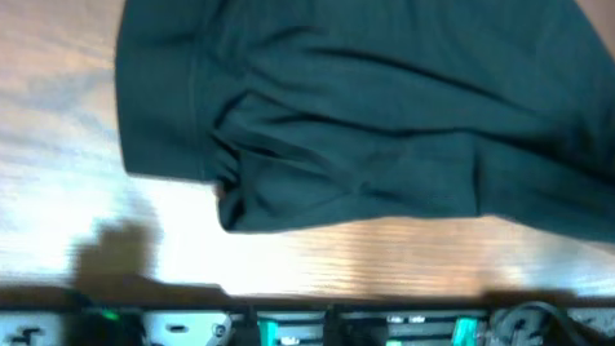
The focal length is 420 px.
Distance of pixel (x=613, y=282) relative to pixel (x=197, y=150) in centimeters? 58.1
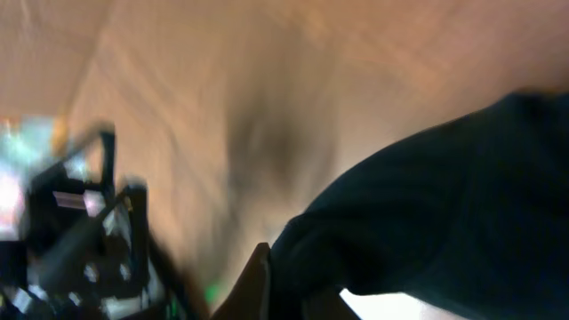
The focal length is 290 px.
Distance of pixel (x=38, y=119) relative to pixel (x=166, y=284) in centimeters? 57.5
